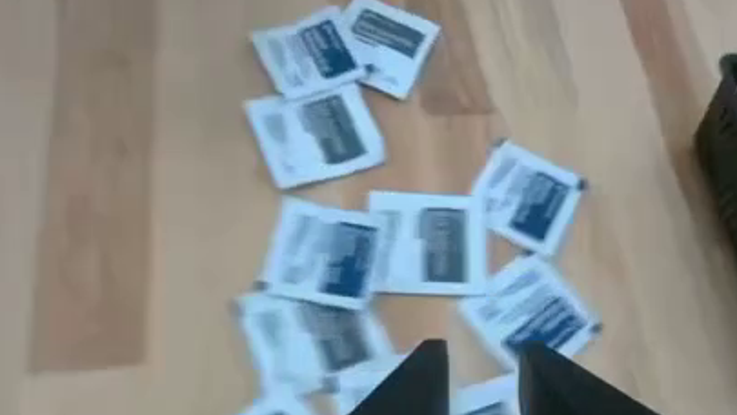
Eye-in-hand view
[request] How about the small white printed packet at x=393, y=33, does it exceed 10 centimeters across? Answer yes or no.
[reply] No
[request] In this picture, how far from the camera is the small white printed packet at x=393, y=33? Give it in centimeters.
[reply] 31.8 centimeters
